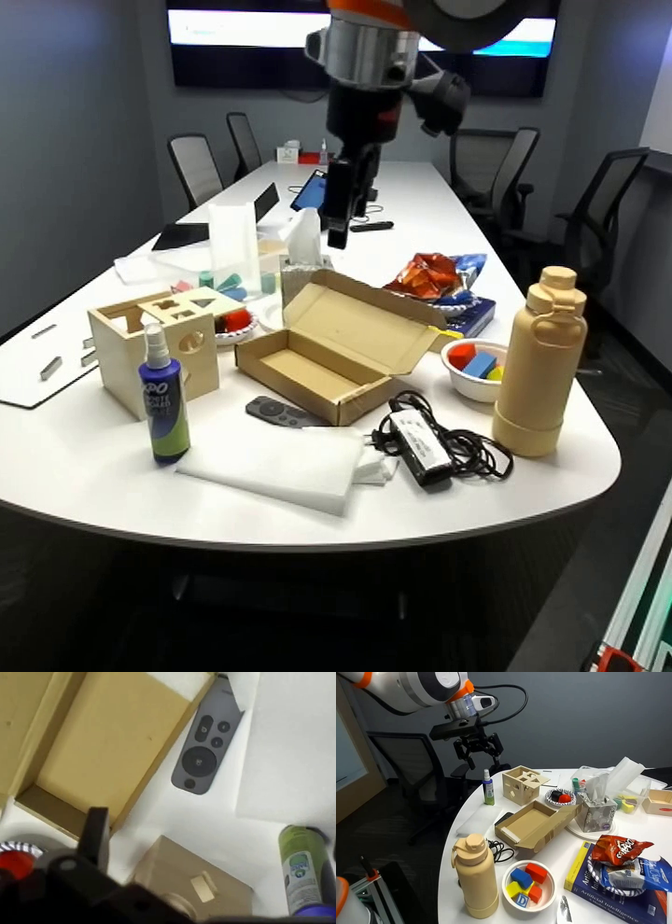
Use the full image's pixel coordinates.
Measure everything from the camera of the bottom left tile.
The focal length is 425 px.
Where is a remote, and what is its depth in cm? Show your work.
Pixel: (204, 743)
Edges: (186, 791), (230, 687)
Apparent span = sqrt((230 - 186)**2 + (791 - 687)**2) = 113 px
Physical span ~ 13.0 cm
Distance = focal length * physical span / apparent span = 425 * 13.0 / 113 = 48.9 cm
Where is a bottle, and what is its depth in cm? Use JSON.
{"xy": [305, 877], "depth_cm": 41.6}
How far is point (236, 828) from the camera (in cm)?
51.6
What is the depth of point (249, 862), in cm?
53.7
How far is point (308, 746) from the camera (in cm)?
44.4
